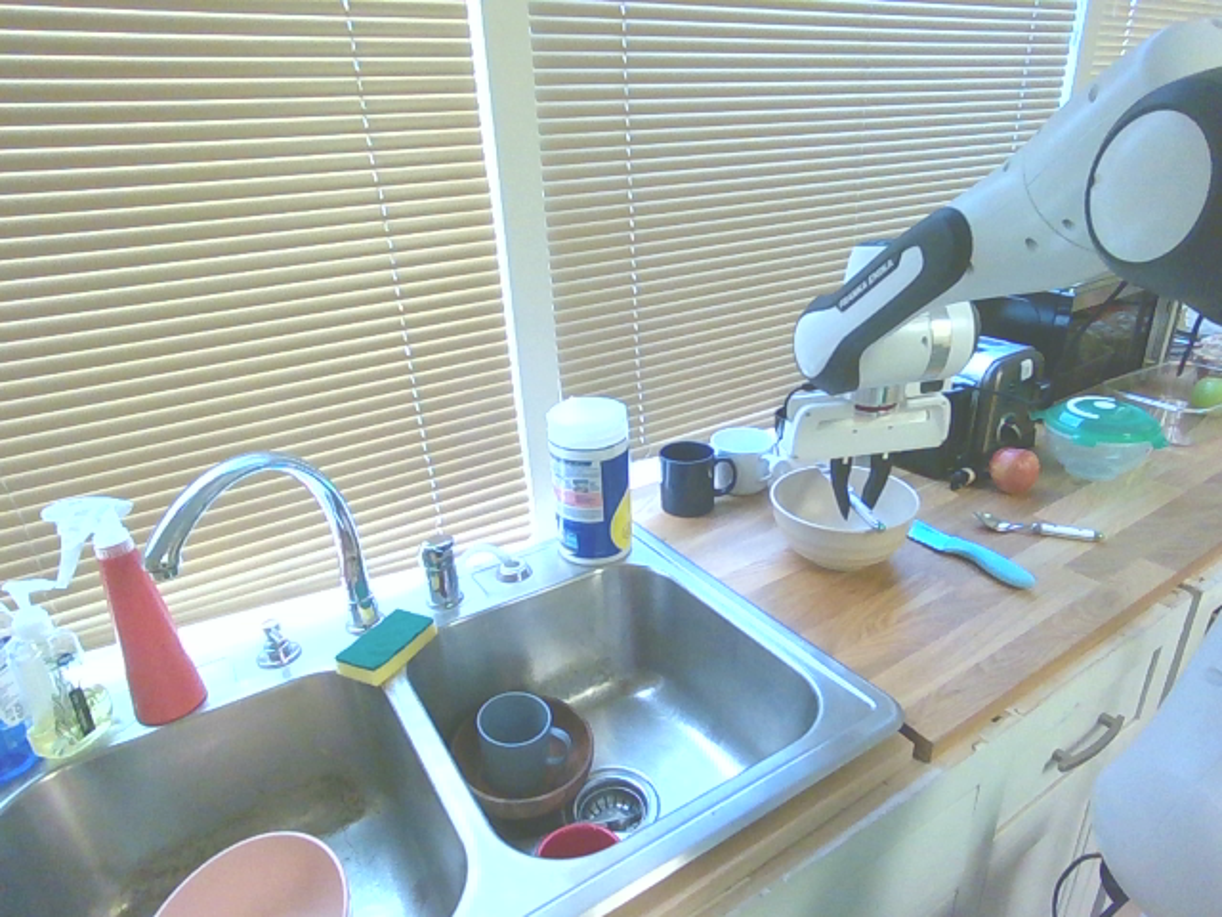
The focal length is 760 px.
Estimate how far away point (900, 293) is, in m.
0.609
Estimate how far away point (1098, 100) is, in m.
0.452
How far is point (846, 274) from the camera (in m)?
0.819
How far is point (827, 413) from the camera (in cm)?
87.6
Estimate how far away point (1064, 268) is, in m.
0.528
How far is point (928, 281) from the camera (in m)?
0.581
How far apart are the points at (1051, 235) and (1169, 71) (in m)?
0.113
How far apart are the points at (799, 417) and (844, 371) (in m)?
0.164
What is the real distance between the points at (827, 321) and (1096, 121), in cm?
27.9
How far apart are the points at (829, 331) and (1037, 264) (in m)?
0.198
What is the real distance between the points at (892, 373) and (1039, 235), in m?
0.226
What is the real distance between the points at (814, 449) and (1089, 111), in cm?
48.4
